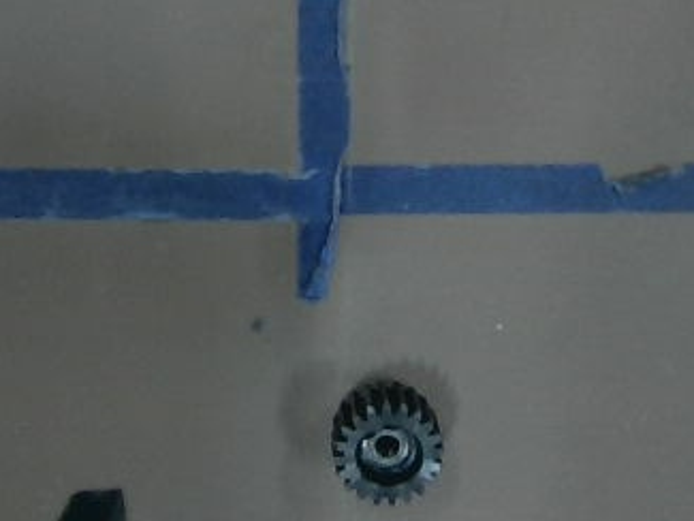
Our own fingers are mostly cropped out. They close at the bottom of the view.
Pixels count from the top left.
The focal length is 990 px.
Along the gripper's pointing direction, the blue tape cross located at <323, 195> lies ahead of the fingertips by 4 cm.
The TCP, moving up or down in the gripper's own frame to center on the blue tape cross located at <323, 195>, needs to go 4 cm up.
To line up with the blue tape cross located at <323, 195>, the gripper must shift left.
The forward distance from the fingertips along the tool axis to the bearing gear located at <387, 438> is 4 cm.
